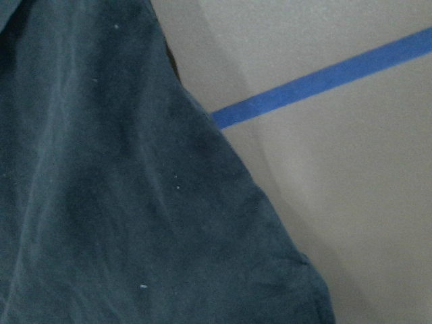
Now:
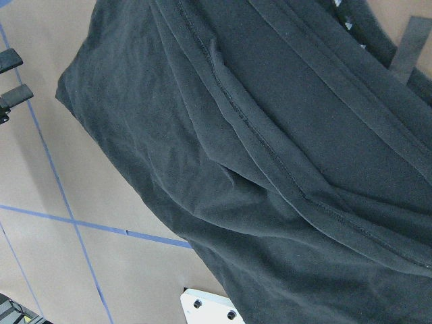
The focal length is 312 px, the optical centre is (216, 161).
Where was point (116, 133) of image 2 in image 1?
out of view
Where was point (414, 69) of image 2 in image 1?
out of view
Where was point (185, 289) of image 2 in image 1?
out of view
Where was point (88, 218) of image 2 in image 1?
out of view
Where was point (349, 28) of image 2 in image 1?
out of view
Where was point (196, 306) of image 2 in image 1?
out of view
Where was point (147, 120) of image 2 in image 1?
out of view
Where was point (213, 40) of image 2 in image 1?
out of view
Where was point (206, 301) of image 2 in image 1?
out of view
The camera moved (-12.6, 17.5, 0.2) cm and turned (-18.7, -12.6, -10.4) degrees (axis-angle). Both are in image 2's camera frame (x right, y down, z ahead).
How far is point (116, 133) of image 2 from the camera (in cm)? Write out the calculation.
Match in image 1: out of view, so can't triangulate
Depth ≈ 44.1 cm
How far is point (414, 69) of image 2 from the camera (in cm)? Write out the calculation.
Match in image 1: out of view, so can't triangulate
Depth ≈ 23.3 cm
